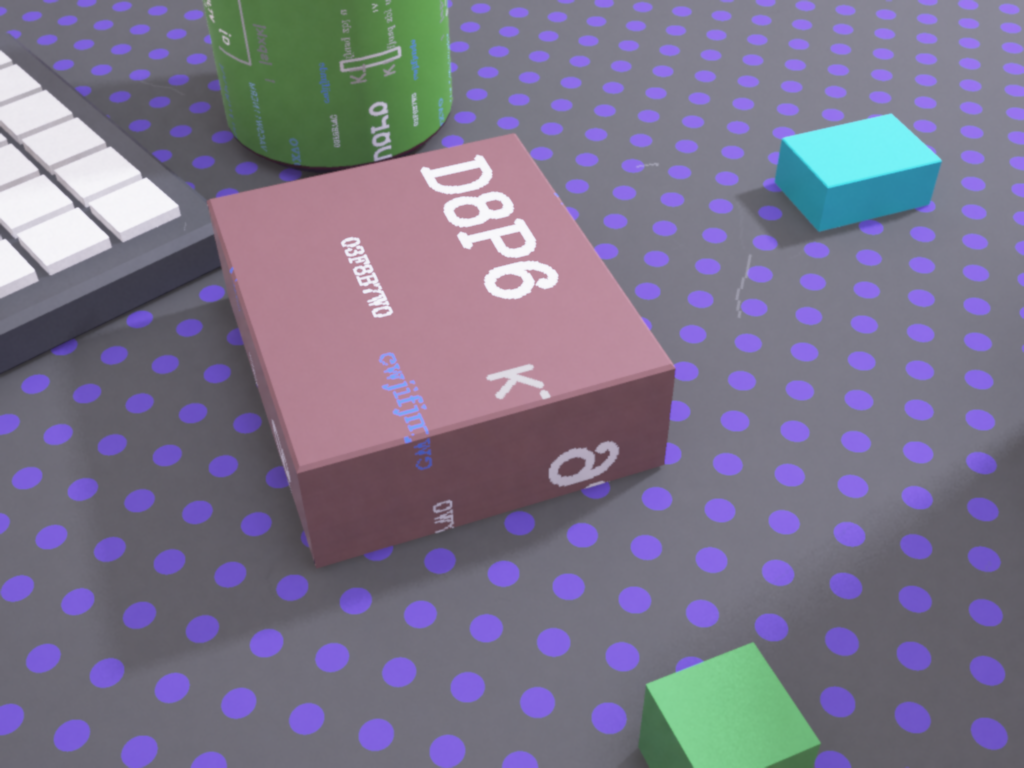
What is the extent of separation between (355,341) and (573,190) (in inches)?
4.31

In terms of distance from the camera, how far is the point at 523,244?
26.7 centimetres

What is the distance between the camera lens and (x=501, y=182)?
284mm

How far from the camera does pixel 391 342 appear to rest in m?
0.24

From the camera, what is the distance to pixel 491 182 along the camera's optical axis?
0.931 feet

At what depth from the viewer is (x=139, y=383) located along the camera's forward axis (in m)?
0.28

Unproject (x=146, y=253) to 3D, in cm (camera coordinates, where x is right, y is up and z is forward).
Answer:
(-8.8, 3.1, 29.2)

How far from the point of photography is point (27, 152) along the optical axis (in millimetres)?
324

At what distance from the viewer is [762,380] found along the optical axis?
0.28 metres

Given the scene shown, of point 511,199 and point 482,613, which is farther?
point 511,199

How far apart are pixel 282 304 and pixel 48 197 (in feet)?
0.29

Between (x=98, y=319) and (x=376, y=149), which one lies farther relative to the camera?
(x=376, y=149)

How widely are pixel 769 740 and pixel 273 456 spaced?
124 mm

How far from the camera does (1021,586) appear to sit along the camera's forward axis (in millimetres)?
237

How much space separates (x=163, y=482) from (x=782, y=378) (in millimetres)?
140

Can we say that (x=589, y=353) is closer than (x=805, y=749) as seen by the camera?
No

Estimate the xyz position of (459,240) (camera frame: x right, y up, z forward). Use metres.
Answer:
(-0.012, 0.032, 0.268)
